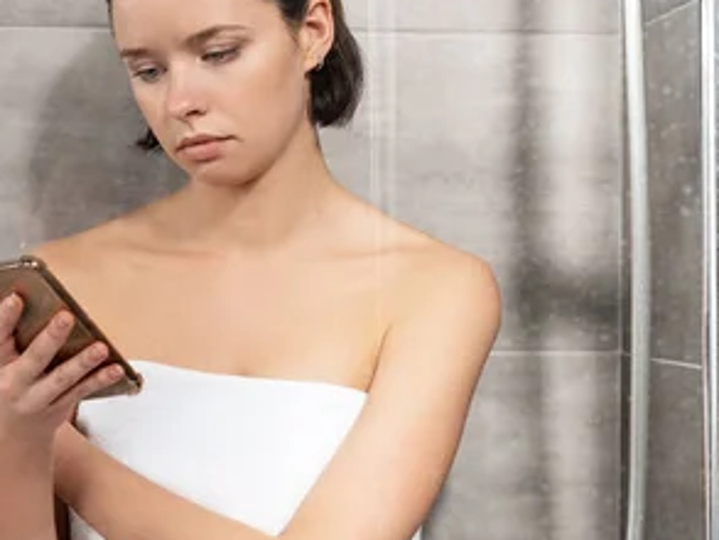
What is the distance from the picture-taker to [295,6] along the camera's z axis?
2.72 ft

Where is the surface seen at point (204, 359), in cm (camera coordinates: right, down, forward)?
(-9, 5, 82)

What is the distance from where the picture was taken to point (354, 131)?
844 millimetres

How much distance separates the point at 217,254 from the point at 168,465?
13 centimetres

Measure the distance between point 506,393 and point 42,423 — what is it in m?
0.28

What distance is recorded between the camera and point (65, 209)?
83 cm

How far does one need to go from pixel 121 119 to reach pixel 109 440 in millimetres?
194

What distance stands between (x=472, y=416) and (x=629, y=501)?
0.37ft

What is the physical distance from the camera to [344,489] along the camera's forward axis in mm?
799

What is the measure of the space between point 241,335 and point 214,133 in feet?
0.40

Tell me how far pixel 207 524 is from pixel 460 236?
0.77 ft

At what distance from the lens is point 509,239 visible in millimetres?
864

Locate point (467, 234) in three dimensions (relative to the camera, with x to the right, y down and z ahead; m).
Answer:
(0.07, -0.02, 0.86)

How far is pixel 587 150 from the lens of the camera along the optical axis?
87cm

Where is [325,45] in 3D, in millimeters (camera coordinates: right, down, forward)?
(-21, -136, 838)

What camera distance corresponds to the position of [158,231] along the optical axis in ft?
2.73

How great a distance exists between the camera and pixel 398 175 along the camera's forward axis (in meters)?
0.85

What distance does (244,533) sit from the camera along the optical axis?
787 millimetres
